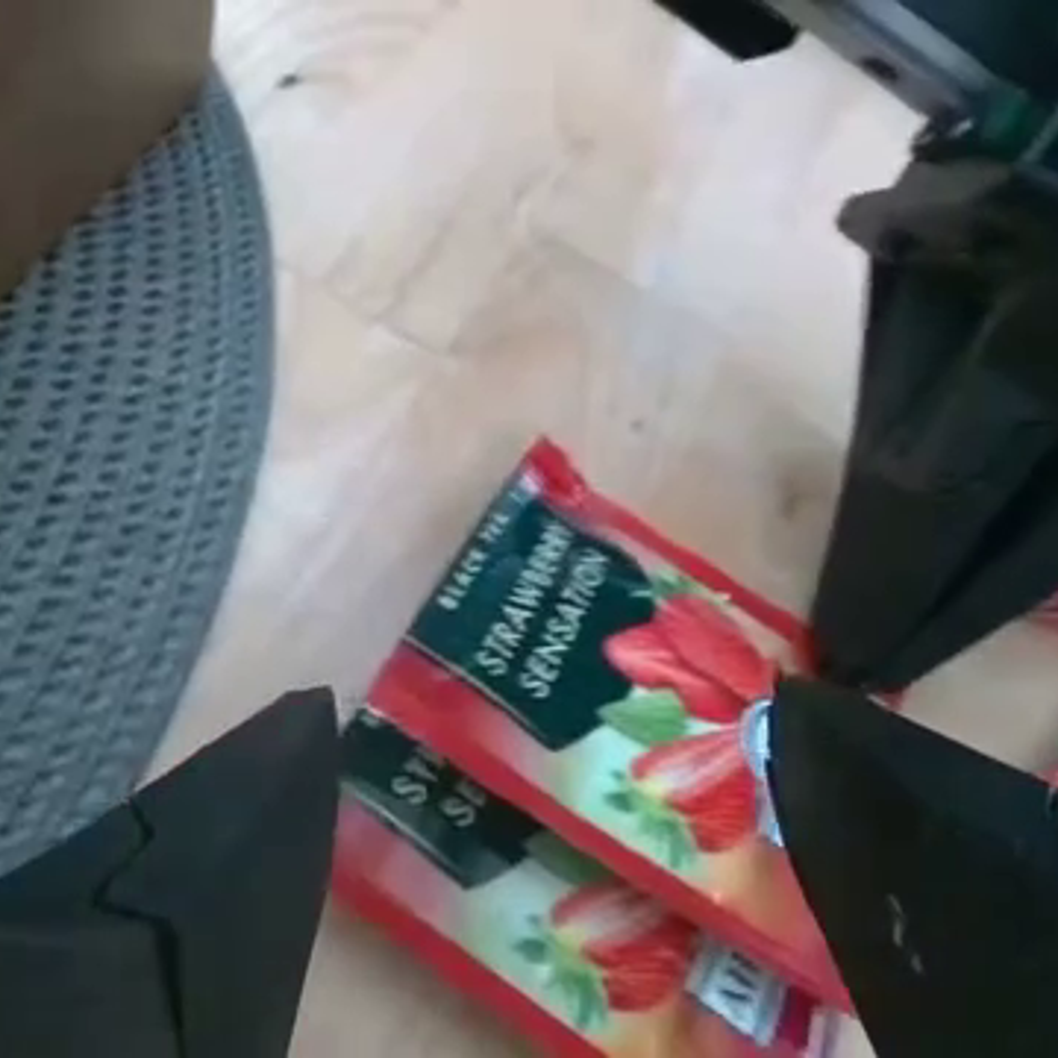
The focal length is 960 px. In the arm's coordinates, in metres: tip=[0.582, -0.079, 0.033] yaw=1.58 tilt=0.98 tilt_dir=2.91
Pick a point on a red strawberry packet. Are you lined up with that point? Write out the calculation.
Red strawberry packet: at (603, 692)
Going straight down, the gripper lands at: (479, 769)
Error right in the image: about 0.019 m
Error up in the image: about 0.013 m
Image right, in the arm's axes = (cos(yaw), sin(yaw)) = (cos(1.58), sin(1.58)) = (-0.009, 1.000)
Image up, in the arm's axes = (-sin(yaw), cos(yaw)) = (-1.000, -0.009)
Move = error right * image right + error up * image up = 0.019 * (-0.009, 1.000) + 0.013 * (-1.000, -0.009) = (-0.013, 0.019) m
Target = tip + move = (0.582, -0.079) + (-0.013, 0.019) = (0.569, -0.060) m
Distance to move = sqrt((-0.013)^2 + 0.019^2) = 0.023 m
Lined up (within 0.02 m)? 0.023 >= 0.02, so no
